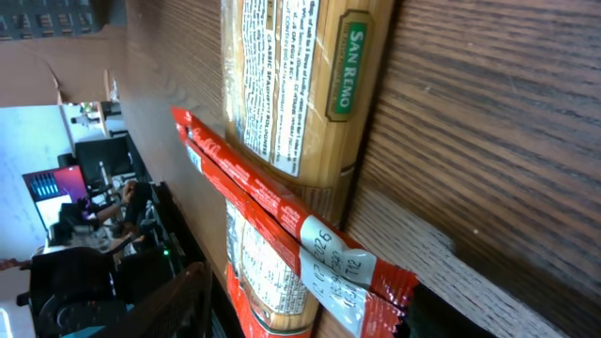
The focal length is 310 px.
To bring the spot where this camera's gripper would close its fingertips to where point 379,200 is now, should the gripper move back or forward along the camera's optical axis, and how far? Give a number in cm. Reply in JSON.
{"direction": "forward", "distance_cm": 2.6}

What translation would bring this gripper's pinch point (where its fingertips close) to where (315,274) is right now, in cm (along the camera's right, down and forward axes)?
(0.6, 0.0, 0.3)

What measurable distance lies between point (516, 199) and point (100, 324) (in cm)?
39.3

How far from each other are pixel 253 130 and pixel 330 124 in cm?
3.5

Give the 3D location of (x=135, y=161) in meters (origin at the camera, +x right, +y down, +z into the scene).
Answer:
(-1.922, -0.067, 3.592)

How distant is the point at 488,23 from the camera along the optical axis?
0.077 meters

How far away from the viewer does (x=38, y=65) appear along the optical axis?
652mm

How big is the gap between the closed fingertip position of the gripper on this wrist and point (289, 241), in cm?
1.5

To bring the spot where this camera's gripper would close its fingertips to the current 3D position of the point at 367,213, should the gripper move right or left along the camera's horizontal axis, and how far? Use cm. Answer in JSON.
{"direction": "right", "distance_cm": 2.9}

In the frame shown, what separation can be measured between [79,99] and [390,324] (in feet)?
2.892

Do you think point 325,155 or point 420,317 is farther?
point 325,155

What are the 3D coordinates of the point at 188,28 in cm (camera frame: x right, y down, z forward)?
(-9.1, -11.5, 25.1)

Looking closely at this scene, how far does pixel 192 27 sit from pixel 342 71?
0.195 meters

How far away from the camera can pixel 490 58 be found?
78 mm

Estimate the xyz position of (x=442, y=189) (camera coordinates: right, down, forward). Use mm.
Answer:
(46, 7, 97)

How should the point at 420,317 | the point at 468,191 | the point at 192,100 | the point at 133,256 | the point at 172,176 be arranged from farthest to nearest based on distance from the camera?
the point at 172,176 > the point at 133,256 > the point at 192,100 > the point at 468,191 > the point at 420,317

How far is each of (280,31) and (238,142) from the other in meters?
0.056

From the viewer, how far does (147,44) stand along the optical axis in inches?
14.75

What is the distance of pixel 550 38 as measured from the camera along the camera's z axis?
68mm

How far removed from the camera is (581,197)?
7.0 centimetres

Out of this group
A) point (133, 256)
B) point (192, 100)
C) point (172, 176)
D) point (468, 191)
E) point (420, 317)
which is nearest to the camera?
point (420, 317)

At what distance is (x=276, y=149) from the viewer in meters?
0.114

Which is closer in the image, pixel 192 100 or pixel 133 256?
pixel 192 100

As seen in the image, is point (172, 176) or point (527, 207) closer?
point (527, 207)

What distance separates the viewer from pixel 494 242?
0.088 m

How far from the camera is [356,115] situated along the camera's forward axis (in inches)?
4.04

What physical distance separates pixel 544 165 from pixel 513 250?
1.00 inches
